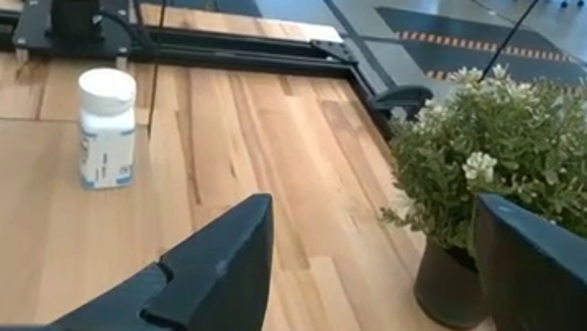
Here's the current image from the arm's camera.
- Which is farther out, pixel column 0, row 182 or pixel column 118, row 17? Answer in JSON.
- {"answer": "pixel column 118, row 17"}
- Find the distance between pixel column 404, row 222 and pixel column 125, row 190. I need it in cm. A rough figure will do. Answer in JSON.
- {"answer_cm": 22}
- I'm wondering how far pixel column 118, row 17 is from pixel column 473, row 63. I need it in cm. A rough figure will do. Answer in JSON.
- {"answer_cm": 302}
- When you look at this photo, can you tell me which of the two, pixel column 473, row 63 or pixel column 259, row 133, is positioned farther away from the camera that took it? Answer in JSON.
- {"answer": "pixel column 473, row 63"}
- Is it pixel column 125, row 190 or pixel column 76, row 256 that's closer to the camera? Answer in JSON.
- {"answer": "pixel column 76, row 256"}
